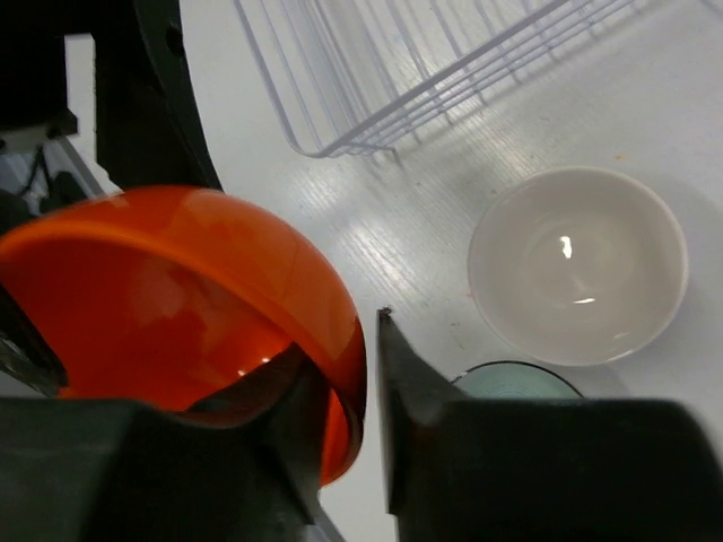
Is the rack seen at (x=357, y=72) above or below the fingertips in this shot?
Above
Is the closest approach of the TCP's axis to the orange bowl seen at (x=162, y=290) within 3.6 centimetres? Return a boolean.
False
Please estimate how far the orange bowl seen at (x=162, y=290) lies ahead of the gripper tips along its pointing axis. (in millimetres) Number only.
16
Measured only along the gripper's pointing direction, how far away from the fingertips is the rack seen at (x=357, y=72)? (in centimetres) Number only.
31.5
